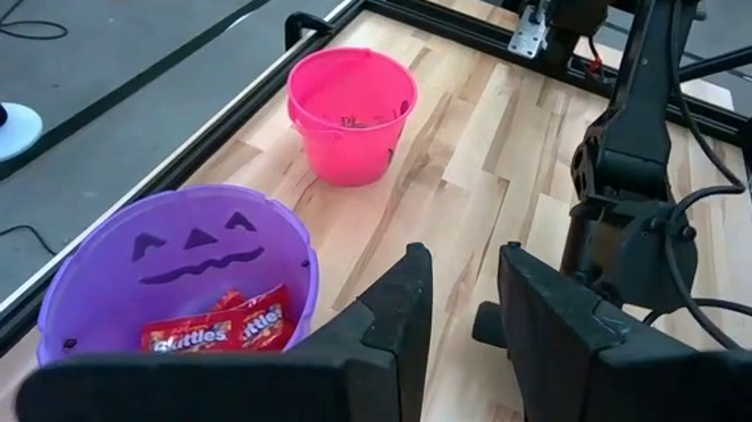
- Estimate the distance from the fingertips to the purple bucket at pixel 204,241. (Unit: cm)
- 34.9 centimeters from the fingertips.
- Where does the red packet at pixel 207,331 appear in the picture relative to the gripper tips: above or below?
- The red packet at pixel 207,331 appears below the gripper tips in the picture.
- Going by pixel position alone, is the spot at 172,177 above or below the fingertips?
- The spot at 172,177 appears above the fingertips in the image.
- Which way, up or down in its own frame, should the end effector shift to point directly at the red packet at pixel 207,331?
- It's down in the gripper's frame.
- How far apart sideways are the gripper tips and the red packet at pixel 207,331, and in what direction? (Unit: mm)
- That's 205 millimeters left.
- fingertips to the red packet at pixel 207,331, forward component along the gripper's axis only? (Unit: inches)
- Roughly 8.4 inches ahead of the tips.
